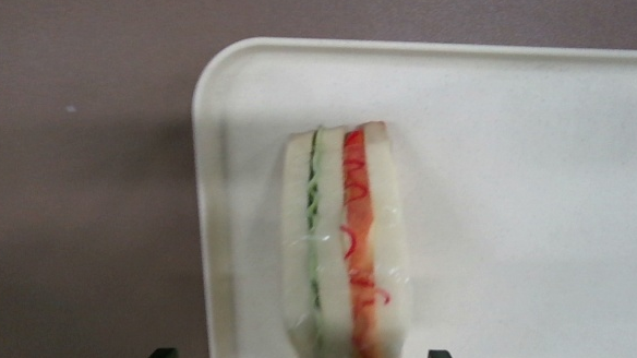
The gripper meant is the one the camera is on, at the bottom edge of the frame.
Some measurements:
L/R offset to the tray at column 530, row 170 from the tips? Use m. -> My estimate is 0.11m to the right.
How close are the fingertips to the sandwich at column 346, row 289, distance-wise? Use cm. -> 3cm.
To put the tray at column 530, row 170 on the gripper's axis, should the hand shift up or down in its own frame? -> The gripper should go up.
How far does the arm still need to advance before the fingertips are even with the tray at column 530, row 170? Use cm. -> About 6cm, forward only.
